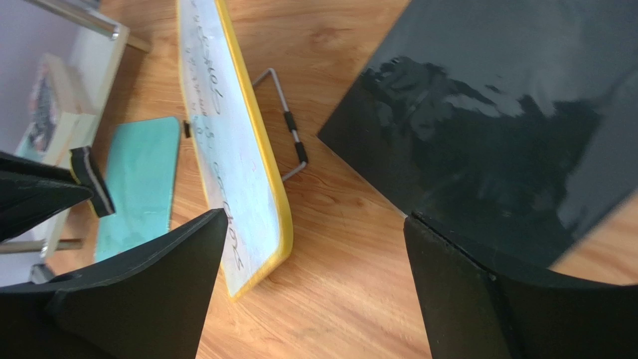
fingertips to the whiteboard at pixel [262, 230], forward component along the gripper's axis only?
A) 4.2 cm
B) 2.1 cm
Answer: B)
Where does the whiteboard sit laterally compared with the fingertips?
A) left: 3.2 cm
B) right: 3.2 cm
Answer: A)
how far is the yellow strip at pixel [275, 260] off the gripper centerline, left or right?
A) right: 2.1 cm
B) left: 2.1 cm
Answer: B)
